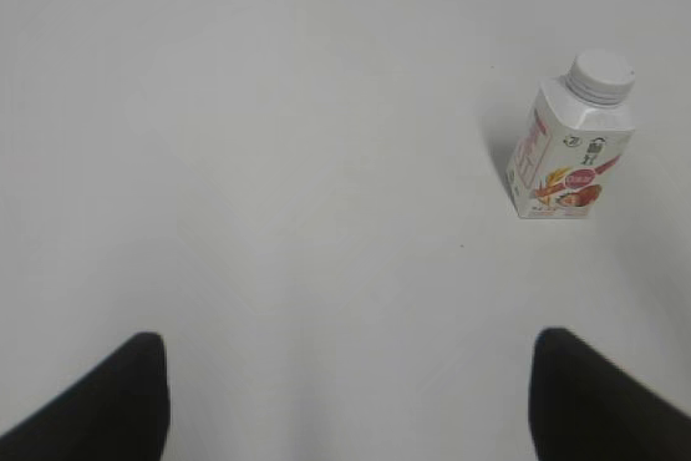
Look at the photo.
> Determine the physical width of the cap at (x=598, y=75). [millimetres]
33 mm
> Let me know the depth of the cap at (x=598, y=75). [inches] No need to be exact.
13 in
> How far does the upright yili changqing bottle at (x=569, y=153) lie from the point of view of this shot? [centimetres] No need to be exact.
36 cm
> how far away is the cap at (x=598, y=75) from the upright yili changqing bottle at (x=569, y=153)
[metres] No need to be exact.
0.05 m
